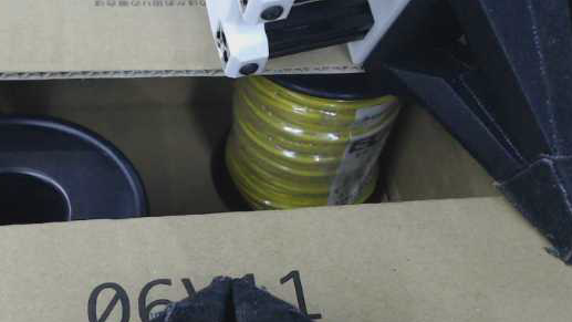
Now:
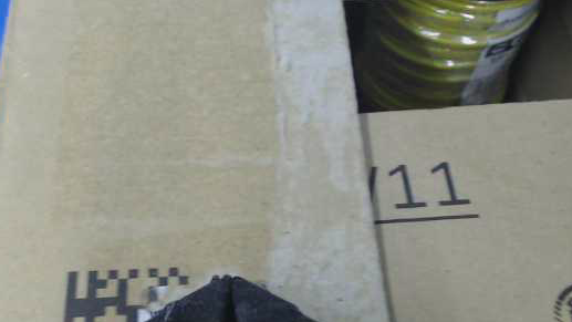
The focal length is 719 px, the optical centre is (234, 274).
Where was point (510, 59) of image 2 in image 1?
[375, 154]
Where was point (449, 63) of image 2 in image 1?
[315, 158]
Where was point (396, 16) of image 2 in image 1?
[257, 111]
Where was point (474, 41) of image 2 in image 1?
[336, 137]
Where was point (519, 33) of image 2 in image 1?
[380, 129]
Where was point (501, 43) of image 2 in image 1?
[364, 139]
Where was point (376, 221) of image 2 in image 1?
out of view
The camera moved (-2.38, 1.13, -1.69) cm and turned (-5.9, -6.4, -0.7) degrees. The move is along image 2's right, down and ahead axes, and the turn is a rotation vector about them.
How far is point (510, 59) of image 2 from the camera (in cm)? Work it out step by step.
Match in image 1: (375, 154)
Lens distortion: small
Corrected for the turn = (375, 154) rotated by (5.9, 6.4, 0.7) degrees = (467, 74)
Parallax in x = 467 - 510 = -43 px
Pixels from centre = 467 - 234 = 233 px
Depth = (focal length × move right - pixels from centre × move ahead) / parallax = (719 × (-2.38) - 233 × (-1.69)) / (-43) = (-1711.22 - (-393.77)) / (-43) = -1317.45 / (-43) = 30.6 cm
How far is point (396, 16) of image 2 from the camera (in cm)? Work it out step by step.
Match in image 1: (257, 111)
Lens distortion: small
Corrected for the turn = (257, 111) rotated by (5.9, 6.4, 0.7) degrees = (343, 30)
Parallax in x = 343 - 396 = -53 px
Pixels from centre = 343 - 234 = 109 px
Depth = (focal length × move right - pixels from centre × move ahead) / parallax = (719 × (-2.38) - 109 × (-1.69)) / (-53) = (-1711.22 - (-184.21)) / (-53) = -1527.01 / (-53) = 28.8 cm
